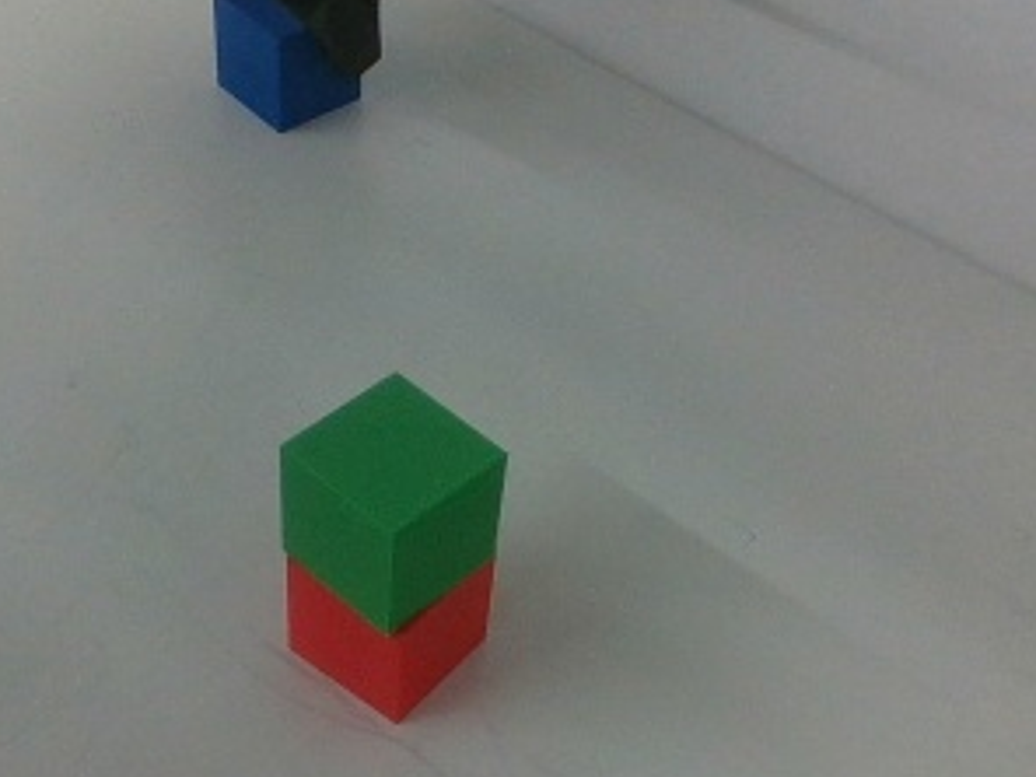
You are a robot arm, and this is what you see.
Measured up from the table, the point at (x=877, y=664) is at 0 millimetres.
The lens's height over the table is 467 millimetres.
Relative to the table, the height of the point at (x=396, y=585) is 75 millimetres.
